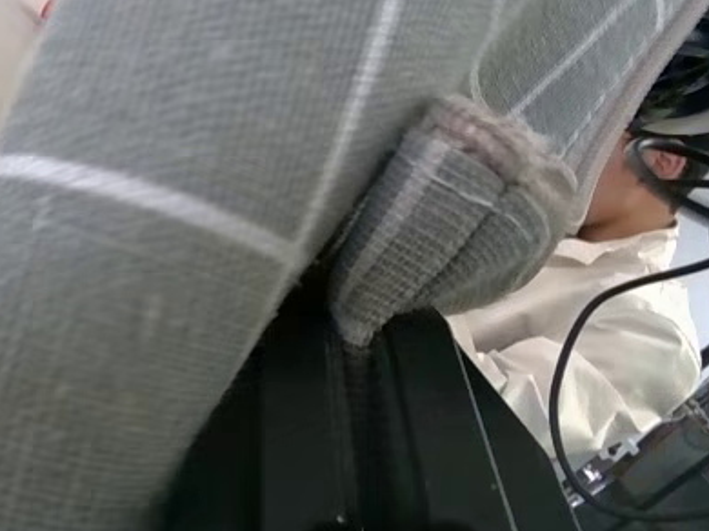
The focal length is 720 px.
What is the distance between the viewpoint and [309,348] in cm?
6.8

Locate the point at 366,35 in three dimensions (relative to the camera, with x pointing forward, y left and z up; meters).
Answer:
(0.062, -0.001, 0.020)

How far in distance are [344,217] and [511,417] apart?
0.077 feet

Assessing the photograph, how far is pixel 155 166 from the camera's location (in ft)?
0.186

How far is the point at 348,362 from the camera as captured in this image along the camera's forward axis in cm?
7.2

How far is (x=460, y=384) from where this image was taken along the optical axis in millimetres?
68

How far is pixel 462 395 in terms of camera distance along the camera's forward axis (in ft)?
0.219

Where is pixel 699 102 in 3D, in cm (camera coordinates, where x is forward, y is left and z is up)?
(21.8, -9.8, 4.7)

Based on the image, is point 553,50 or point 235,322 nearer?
point 235,322

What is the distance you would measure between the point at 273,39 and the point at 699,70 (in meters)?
0.181

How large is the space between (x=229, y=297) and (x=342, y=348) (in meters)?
0.016

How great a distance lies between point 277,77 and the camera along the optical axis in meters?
0.060

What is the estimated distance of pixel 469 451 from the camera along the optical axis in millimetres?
64

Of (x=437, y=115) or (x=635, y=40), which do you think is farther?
(x=635, y=40)

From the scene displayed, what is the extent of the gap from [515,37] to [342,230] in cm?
3.0

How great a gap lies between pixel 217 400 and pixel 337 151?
0.96 inches

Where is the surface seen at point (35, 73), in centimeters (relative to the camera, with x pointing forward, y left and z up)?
(6.0, 2.8, 1.7)

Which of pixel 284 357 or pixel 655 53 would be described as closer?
pixel 284 357

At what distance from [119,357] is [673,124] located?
0.212 m

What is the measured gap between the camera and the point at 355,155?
2.51 inches

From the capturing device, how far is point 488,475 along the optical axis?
6.3 cm
